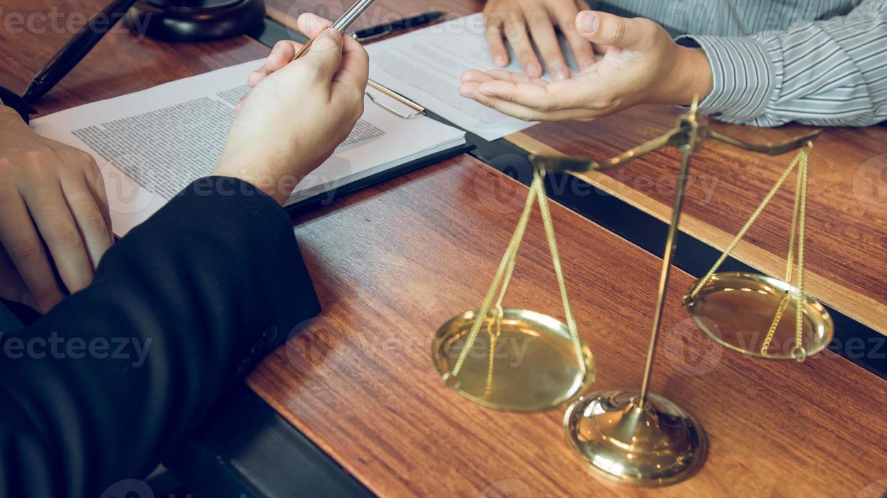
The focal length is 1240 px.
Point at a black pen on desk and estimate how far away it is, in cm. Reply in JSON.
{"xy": [397, 26], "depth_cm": 108.6}
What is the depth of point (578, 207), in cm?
86.3
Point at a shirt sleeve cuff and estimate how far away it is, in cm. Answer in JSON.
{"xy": [738, 76], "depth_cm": 97.5}
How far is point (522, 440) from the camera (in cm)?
68.8
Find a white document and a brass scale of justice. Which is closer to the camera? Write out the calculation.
White document: at (197, 138), depth ≈ 88.3 cm
Brass scale of justice: at (567, 360), depth ≈ 68.6 cm
Depths: 68.6 < 88.3
Closer to the camera: brass scale of justice
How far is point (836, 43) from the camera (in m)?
1.002
